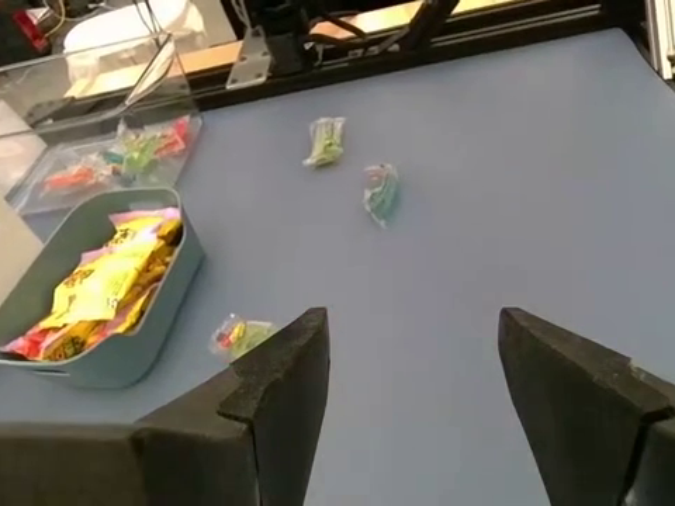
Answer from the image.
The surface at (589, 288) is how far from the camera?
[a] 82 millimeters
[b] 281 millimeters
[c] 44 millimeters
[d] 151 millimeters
[b] 281 millimeters
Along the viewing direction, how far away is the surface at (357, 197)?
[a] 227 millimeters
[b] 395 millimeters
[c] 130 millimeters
[b] 395 millimeters
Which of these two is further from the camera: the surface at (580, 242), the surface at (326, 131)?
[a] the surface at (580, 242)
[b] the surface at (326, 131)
[b] the surface at (326, 131)
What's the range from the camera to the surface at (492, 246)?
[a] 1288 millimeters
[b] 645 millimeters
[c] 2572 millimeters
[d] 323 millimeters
[d] 323 millimeters
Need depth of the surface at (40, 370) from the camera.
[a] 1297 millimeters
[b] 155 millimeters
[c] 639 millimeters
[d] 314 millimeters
[d] 314 millimeters
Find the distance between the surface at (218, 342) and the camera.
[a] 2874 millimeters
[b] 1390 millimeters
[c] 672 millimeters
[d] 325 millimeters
[d] 325 millimeters
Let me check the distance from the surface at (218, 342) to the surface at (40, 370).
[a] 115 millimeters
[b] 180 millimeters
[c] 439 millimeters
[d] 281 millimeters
[a] 115 millimeters
